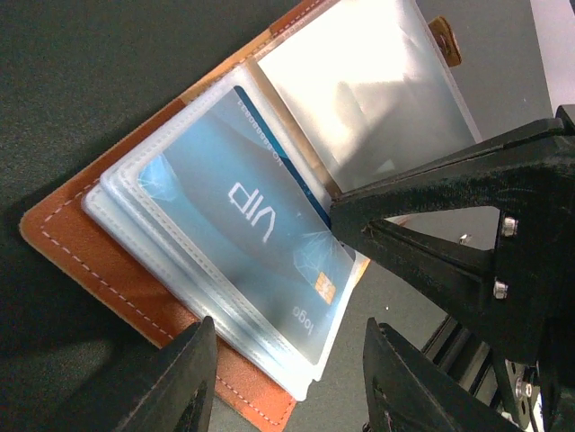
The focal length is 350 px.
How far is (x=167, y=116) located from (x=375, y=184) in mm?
81

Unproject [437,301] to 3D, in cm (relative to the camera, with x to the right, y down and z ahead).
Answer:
(5.9, 2.8, 12.9)

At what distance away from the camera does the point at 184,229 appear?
0.104 metres

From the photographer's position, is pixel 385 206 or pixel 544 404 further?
pixel 385 206

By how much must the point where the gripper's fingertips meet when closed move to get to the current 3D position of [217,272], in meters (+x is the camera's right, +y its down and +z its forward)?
(-0.019, -0.019, 0.015)

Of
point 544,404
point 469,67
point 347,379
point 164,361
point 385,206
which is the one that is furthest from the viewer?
point 469,67

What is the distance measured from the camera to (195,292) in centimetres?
10.7

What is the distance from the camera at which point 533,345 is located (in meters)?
0.108

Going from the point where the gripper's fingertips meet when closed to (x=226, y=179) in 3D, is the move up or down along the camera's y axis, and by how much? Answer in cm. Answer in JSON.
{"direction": "up", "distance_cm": 4.8}

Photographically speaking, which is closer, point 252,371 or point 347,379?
point 252,371

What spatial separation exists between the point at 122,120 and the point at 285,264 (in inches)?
2.77

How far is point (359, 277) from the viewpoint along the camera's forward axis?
168 millimetres

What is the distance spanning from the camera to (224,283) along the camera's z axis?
111 mm

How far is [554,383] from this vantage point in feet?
0.311

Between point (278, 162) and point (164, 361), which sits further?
point (278, 162)

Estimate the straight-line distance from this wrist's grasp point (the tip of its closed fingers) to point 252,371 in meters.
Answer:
0.034

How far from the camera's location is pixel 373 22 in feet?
0.443

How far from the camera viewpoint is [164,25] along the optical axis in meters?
0.116

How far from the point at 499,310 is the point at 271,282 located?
0.074m

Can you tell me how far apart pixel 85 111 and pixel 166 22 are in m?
0.042

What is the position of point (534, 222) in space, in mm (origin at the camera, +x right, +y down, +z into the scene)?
(70, -1, 96)

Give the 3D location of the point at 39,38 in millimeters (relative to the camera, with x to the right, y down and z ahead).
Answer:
(-61, -48, 93)

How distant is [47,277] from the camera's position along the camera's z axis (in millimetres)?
90

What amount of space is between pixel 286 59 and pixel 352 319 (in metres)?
0.114

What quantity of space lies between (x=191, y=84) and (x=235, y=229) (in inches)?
2.02

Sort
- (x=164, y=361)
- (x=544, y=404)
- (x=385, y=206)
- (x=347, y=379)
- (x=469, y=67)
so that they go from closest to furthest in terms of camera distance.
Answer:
1. (x=164, y=361)
2. (x=544, y=404)
3. (x=385, y=206)
4. (x=347, y=379)
5. (x=469, y=67)

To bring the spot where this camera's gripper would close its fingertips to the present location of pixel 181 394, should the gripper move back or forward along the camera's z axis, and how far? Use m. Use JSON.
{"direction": "back", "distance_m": 0.024}
